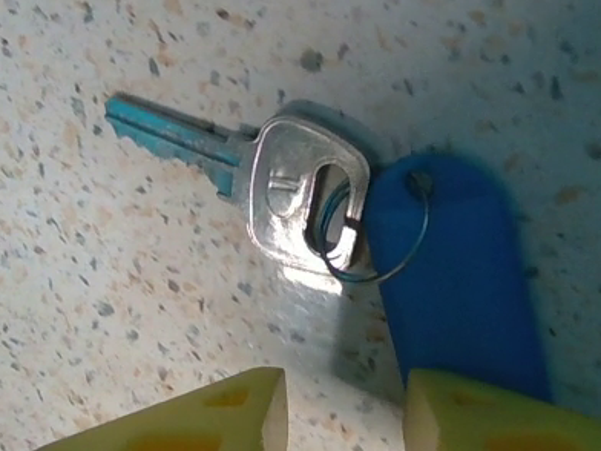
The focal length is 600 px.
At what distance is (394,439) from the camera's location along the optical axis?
10.0cm

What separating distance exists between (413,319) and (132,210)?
57 mm

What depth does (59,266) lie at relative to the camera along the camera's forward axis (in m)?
0.130

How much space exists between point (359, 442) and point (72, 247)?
68mm

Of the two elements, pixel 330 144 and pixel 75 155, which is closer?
pixel 330 144

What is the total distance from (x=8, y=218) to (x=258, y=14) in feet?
0.255

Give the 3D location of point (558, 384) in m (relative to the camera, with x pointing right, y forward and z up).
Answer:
(0.036, 0.084, -0.022)

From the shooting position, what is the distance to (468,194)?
81 mm

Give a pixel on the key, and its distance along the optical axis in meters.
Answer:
(261, 177), 0.097 meters

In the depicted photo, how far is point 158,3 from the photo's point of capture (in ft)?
0.322

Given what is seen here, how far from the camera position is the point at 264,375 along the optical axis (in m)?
0.089

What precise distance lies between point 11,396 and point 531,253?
129mm

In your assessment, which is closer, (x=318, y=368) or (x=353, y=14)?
(x=353, y=14)

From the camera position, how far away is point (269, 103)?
0.093m

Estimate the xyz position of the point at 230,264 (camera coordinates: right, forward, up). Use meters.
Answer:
(-0.012, 0.106, -0.007)

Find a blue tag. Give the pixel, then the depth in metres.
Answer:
(460,261), 0.083 metres

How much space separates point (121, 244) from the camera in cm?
11.8

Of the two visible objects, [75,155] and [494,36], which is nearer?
[494,36]

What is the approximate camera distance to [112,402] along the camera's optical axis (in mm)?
134
